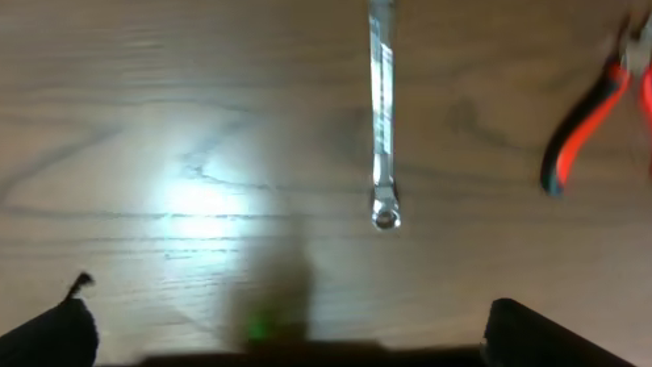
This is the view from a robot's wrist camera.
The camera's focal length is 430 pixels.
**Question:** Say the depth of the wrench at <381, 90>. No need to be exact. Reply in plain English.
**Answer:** The distance from the camera to the wrench at <381, 90> comes out to 25 cm.

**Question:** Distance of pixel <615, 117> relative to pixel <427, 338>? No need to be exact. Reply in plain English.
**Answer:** The 3D distance between pixel <427, 338> and pixel <615, 117> comes to 20 cm.

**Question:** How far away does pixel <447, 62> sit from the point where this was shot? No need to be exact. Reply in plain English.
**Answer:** Measured from the camera, pixel <447, 62> is 25 cm away.

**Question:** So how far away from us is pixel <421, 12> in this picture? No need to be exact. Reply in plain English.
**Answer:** Pixel <421, 12> is at a depth of 24 cm.

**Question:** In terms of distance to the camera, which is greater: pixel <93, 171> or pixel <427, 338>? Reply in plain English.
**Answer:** Between pixel <93, 171> and pixel <427, 338>, the more distant from the lens is pixel <427, 338>.

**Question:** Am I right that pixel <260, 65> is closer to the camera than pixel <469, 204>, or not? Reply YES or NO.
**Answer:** YES

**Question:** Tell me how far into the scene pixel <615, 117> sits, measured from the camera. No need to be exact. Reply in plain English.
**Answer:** Pixel <615, 117> appears at a camera distance of 28 cm.

